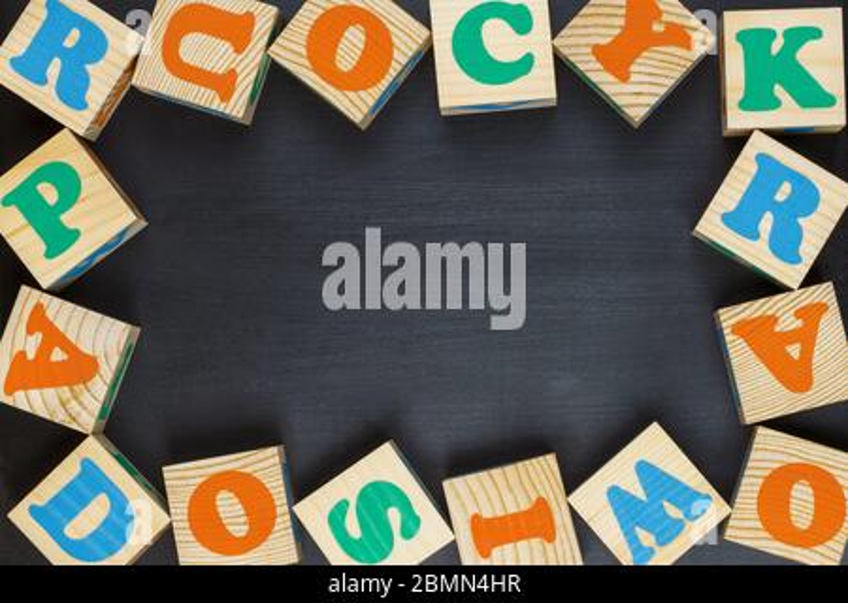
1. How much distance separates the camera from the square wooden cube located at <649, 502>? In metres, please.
0.386 m
